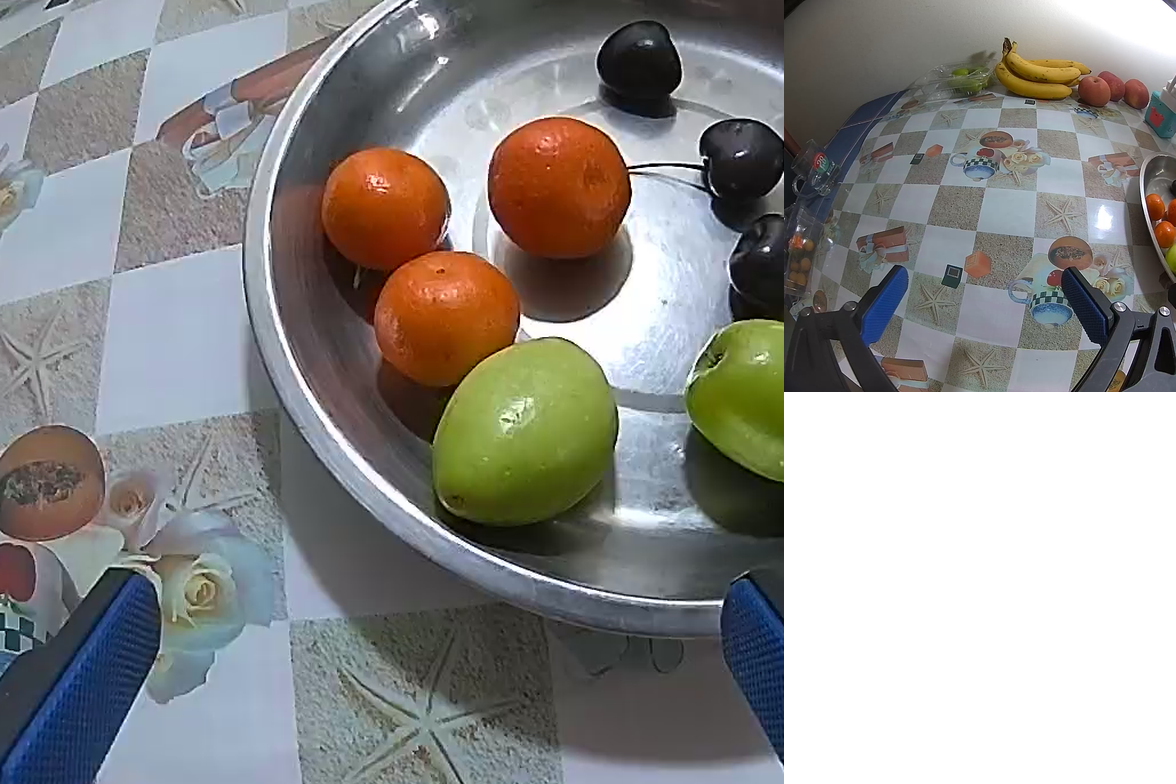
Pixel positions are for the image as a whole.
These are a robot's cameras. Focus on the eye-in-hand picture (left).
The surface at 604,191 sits 174 millimetres from the camera.
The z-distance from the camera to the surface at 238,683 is 175 millimetres.
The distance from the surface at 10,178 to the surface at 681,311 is 284 millimetres.
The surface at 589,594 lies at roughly 135 millimetres from the camera.
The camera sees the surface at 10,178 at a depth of 278 millimetres.
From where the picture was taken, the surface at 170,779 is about 168 millimetres away.
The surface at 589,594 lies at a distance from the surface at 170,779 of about 127 millimetres.
